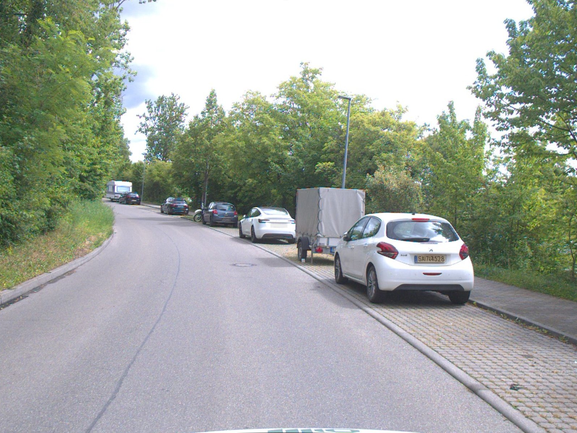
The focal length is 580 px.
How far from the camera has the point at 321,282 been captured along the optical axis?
41.4 feet

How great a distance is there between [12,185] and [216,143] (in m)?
28.0

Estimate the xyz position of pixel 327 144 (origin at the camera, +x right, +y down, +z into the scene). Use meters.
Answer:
(1.91, -3.36, 28.74)

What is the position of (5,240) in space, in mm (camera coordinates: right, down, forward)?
(-6037, 478, 12383)

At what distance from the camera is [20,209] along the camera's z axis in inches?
469

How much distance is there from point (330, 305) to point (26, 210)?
733cm

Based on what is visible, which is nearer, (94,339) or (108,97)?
(94,339)

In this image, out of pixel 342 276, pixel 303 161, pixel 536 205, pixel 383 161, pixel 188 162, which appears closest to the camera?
pixel 342 276

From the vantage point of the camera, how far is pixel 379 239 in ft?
32.2

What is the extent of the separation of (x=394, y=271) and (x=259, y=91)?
3287 cm

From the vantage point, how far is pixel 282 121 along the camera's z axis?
36867 millimetres

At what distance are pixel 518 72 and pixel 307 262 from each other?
7.52m

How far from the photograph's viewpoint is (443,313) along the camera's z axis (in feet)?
29.3

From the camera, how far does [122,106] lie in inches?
1517

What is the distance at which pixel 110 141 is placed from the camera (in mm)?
37386

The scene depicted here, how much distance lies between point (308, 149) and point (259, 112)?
22.0 ft

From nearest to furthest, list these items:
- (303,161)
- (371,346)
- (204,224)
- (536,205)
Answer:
(371,346), (536,205), (303,161), (204,224)

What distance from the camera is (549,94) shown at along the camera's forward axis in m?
11.7

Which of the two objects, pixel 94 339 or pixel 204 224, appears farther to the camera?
pixel 204 224

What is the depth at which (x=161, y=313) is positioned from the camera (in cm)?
878

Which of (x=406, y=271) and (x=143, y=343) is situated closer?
(x=143, y=343)

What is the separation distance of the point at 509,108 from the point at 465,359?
31.5 feet

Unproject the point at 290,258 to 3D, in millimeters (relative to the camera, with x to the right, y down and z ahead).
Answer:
(49, 1202, 17361)
